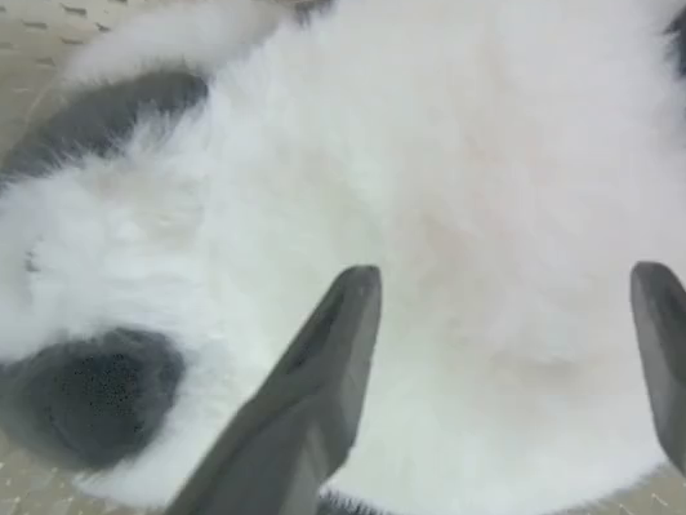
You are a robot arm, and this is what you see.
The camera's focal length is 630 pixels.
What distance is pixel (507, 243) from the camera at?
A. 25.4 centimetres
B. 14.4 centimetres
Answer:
B. 14.4 centimetres
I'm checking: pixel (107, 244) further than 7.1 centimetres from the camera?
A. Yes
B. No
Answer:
A. Yes
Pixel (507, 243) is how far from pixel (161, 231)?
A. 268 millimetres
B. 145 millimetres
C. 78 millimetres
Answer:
C. 78 millimetres
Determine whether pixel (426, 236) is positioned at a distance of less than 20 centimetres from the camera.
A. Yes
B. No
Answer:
A. Yes
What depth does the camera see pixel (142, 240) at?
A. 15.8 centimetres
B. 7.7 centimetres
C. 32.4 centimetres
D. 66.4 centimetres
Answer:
A. 15.8 centimetres
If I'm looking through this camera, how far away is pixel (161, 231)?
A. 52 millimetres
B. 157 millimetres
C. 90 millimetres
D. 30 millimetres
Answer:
B. 157 millimetres
